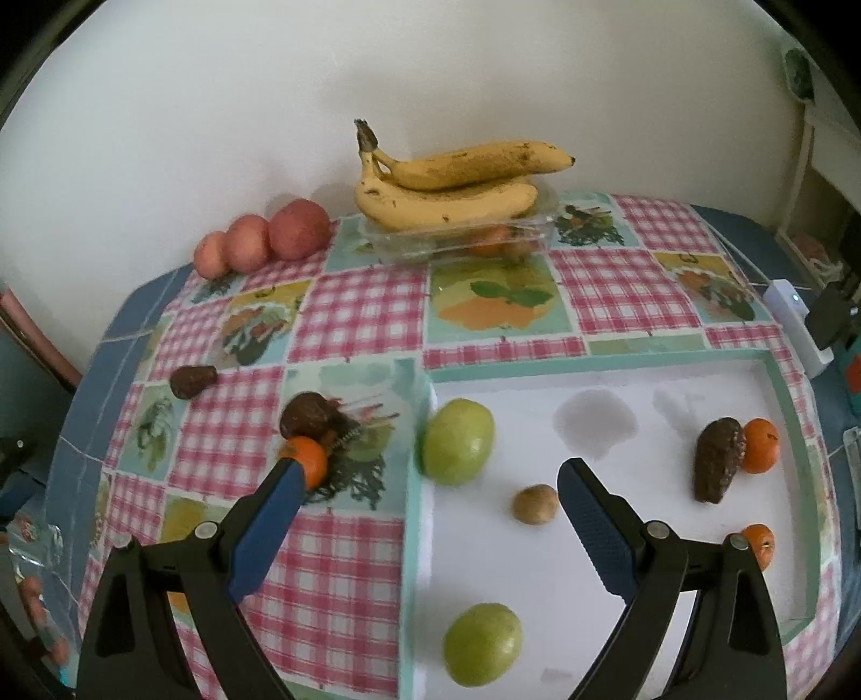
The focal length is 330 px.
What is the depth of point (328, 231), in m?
0.374
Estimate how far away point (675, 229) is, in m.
0.300
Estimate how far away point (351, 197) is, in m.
0.400
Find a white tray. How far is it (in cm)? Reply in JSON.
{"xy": [473, 555], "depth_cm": 16.8}
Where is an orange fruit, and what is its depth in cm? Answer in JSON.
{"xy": [300, 448], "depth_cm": 19.9}
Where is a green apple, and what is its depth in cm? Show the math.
Pixel: (458, 436)
Endpoints: (446, 484), (469, 400)
Size in pixels = sqrt((469 - 446)^2 + (484 - 400)^2) = 87 px
True size ≈ 4.9 cm
Depth = focal length * true size / size in pixels = 330 * 4.9 / 87 = 18.6 cm
